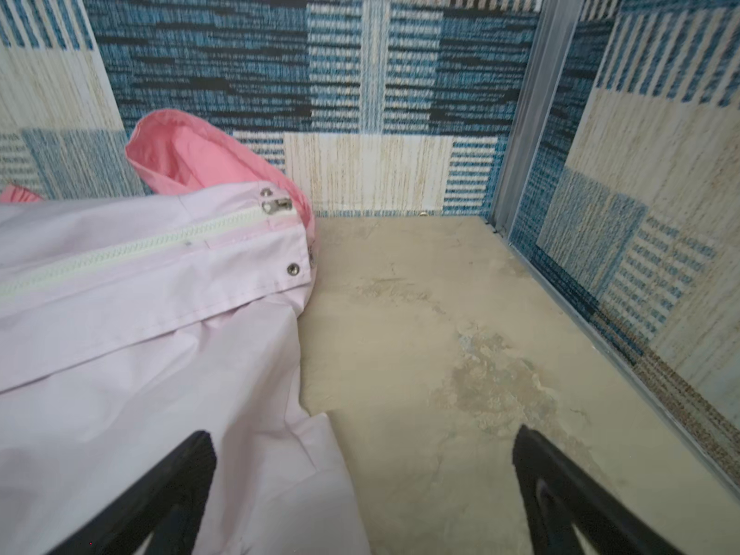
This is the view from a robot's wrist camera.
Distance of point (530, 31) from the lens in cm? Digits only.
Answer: 41.6
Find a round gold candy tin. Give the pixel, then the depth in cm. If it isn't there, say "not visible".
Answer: not visible
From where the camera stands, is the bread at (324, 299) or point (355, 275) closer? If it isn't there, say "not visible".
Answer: not visible
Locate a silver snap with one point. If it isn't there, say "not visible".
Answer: (293, 268)
